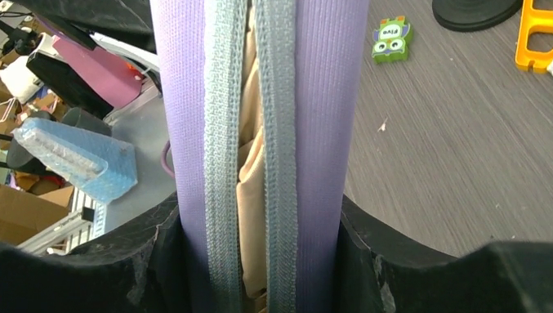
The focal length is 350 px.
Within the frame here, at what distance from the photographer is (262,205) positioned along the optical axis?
77mm

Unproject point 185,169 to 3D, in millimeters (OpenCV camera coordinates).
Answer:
(-21, 3, 79)

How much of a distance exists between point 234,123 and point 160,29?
0.93 inches

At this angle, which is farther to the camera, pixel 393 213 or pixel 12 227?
pixel 12 227

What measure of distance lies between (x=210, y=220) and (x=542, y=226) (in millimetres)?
392

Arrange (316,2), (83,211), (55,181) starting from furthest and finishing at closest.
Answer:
(55,181), (83,211), (316,2)

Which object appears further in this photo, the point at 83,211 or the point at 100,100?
the point at 100,100

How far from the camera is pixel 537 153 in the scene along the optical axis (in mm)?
377

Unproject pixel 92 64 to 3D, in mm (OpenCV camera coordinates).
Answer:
(-416, -209, 782)

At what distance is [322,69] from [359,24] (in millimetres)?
12

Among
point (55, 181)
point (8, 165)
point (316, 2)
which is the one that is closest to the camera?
point (316, 2)

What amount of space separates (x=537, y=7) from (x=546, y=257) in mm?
530

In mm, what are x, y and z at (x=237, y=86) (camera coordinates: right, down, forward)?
(-8, -14, 69)

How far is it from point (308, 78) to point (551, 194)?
1.309ft

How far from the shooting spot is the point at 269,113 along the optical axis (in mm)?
69

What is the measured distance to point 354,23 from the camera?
6.8cm

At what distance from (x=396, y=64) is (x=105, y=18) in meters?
0.445

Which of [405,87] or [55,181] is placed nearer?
[405,87]

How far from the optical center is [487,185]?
1.280 ft

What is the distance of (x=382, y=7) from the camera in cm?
56.6

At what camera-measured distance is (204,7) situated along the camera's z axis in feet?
0.213

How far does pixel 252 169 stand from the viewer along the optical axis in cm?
7.3

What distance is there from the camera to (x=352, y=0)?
0.066 m
